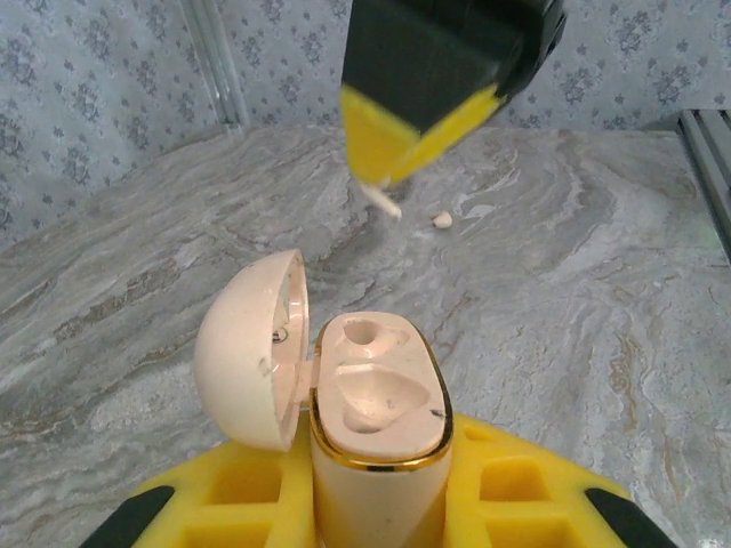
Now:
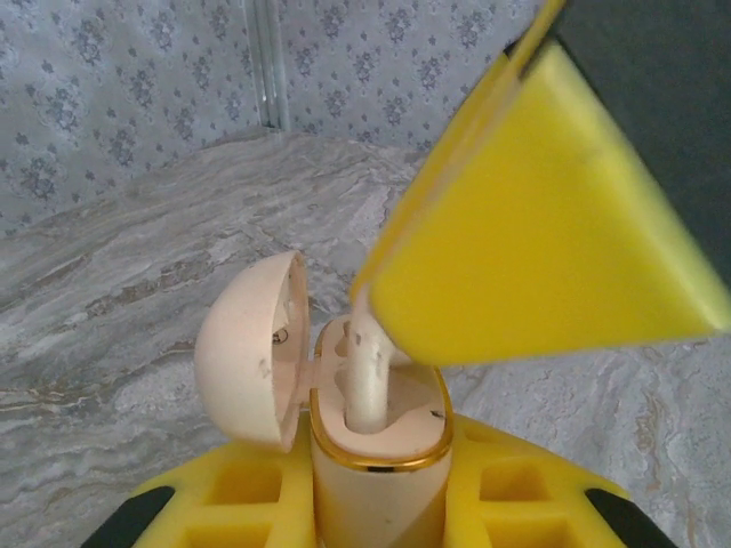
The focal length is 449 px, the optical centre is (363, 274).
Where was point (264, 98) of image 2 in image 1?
[217, 95]
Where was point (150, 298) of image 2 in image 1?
[118, 313]
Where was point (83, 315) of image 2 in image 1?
[52, 341]
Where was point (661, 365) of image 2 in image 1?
[633, 305]
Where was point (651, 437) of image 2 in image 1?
[626, 378]
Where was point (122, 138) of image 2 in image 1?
[75, 156]
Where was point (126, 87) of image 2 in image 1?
[68, 103]
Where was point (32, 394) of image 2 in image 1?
[6, 427]
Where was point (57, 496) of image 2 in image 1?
[39, 523]
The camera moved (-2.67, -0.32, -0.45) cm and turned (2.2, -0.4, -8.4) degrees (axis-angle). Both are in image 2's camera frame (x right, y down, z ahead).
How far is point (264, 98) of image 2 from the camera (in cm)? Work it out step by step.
Match in image 1: (217, 95)
Lens distortion: small
Without the rotation = (217, 95) rotated by (-2.2, 0.4, 8.4) degrees = (249, 96)
Disparity in x = 249 - 264 = -15 px
Pixels from centre = 249 - 363 = -114 px
Depth = (focal length * move right - pixels from centre * move ahead) / disparity = (449 * (-2.67) - (-114) * (-0.45)) / (-15) = (-1198.83 - 51.3) / (-15) = -1250.13 / (-15) = 83.3 cm
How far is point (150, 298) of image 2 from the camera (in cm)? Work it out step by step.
Match in image 1: (118, 313)
Lens distortion: small
Without the rotation = (118, 313) rotated by (-2.2, 0.4, 8.4) degrees = (117, 294)
Disparity in x = 117 - 150 = -33 px
Pixels from centre = 117 - 363 = -246 px
Depth = (focal length * move right - pixels from centre * move ahead) / disparity = (449 * (-2.67) - (-246) * (-0.45)) / (-33) = (-1198.83 - 110.7) / (-33) = -1309.53 / (-33) = 39.7 cm
